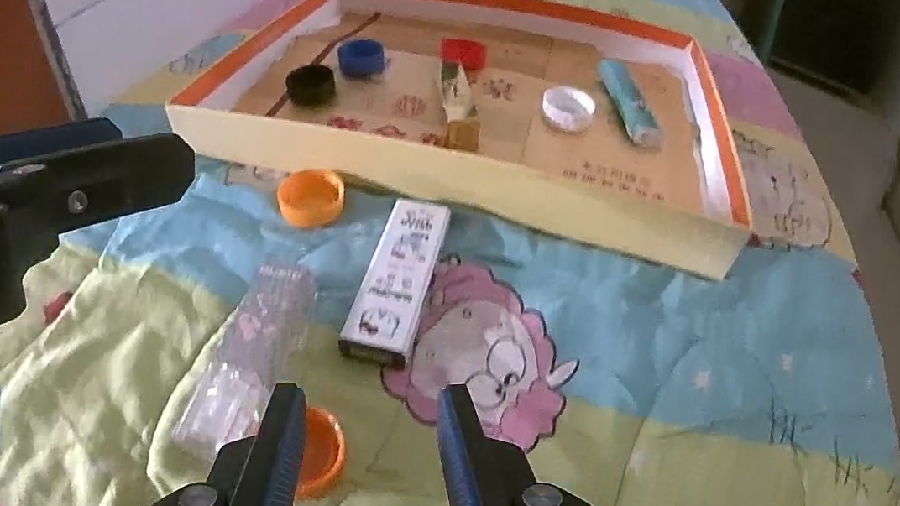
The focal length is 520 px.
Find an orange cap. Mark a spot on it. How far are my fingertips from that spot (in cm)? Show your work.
Where the fingertips would meet: at (379, 406), depth ≈ 12.9 cm
Orange cap: at (307, 195), depth ≈ 24.3 cm
Forward = object depth - fingertip depth = 24.3 - 12.9 = 11.4 cm
Right of the fingertips ≈ -3.3 cm
Down from the fingertips ≈ -6.9 cm
Distance = sqrt(forward^2 + right^2 + down^2) = sqrt(11.4^2 + (-3.3)^2 + (-6.9)^2) = 13.7 cm
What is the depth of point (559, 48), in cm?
34.8
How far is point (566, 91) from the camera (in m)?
0.278
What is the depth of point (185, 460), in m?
0.161
